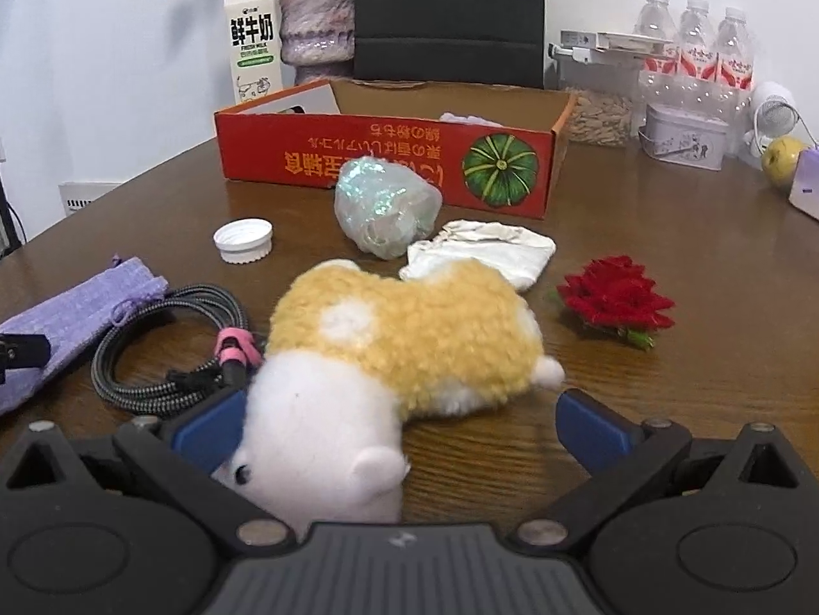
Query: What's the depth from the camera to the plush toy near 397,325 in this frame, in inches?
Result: 5.5 in
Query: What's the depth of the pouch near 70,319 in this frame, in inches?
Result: 9.1 in
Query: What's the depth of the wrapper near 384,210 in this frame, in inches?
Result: 10.9 in
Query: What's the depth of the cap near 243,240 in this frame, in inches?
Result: 11.9 in
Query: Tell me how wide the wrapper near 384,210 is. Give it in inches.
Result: 2.6 in
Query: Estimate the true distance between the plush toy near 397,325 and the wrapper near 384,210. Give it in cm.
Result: 14.9 cm
